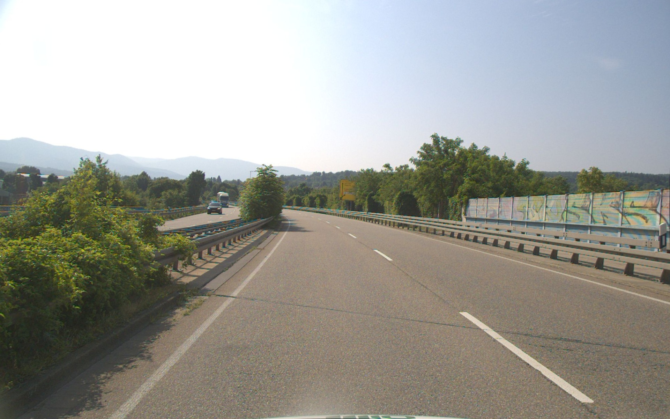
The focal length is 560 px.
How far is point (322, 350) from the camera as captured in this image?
6.06m

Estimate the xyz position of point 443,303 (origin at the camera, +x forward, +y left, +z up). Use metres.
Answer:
(9.09, -1.65, -1.49)

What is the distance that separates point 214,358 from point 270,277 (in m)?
6.38

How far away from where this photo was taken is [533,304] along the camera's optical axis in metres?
8.95

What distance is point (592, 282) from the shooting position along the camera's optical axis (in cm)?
1150

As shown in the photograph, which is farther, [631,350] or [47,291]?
[631,350]

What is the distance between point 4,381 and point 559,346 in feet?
17.8

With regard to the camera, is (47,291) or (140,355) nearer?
(47,291)

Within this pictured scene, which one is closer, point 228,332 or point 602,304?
point 228,332

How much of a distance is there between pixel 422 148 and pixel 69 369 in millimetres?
42391

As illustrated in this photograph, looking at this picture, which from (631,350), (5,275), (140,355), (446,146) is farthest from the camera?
(446,146)

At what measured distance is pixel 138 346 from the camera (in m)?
6.21

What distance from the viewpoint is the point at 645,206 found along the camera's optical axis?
17217 mm

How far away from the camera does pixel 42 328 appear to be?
207 inches

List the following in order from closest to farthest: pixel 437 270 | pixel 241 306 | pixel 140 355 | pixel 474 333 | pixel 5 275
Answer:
pixel 5 275
pixel 140 355
pixel 474 333
pixel 241 306
pixel 437 270

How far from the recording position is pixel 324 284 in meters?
11.2

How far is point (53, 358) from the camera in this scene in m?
4.99

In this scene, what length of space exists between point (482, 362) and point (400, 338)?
3.97ft

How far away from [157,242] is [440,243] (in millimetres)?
15431

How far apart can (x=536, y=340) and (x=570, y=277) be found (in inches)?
249

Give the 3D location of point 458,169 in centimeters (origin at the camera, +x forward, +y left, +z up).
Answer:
(4488, -942, 281)

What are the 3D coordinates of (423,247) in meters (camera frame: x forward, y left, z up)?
(21.16, -3.12, -1.47)

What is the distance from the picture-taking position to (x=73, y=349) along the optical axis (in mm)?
5367
